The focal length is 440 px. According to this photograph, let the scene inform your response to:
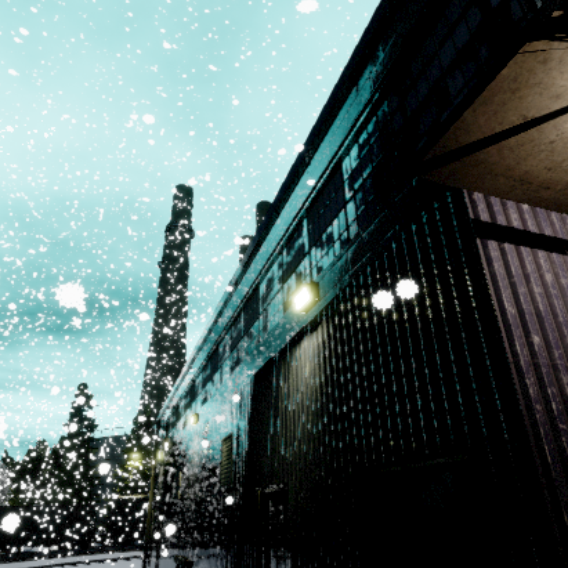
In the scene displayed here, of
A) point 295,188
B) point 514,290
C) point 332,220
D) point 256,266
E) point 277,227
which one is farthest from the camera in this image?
point 256,266

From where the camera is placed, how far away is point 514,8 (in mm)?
3361

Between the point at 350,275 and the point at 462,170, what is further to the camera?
the point at 350,275

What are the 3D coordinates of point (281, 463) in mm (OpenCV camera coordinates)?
(-26, 2586, 6379)

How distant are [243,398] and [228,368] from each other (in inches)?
94.1

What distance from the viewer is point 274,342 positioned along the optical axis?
24.4 ft

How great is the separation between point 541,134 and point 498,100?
51cm

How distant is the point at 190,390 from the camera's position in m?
16.8

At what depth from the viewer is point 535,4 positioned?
317 cm

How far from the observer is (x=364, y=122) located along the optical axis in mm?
5488

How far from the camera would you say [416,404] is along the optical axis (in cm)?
363

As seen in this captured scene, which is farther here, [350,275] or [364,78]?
[364,78]

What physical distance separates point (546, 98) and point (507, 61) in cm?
43

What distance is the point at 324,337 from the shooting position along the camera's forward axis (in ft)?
18.2

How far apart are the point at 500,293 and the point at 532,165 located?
1004 millimetres

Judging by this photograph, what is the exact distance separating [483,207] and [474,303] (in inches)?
31.4

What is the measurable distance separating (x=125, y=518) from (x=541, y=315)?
55167 millimetres

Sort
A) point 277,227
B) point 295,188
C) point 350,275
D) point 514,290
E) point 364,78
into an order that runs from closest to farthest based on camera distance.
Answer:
point 514,290 → point 350,275 → point 364,78 → point 295,188 → point 277,227

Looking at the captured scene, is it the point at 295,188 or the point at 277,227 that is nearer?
the point at 295,188

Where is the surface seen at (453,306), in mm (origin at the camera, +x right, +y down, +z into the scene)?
(1308, 166, 3356)

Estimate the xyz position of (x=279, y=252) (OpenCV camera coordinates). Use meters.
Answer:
(-0.06, -0.60, 8.20)

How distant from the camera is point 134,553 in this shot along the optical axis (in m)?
40.4

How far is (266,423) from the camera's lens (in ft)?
23.9
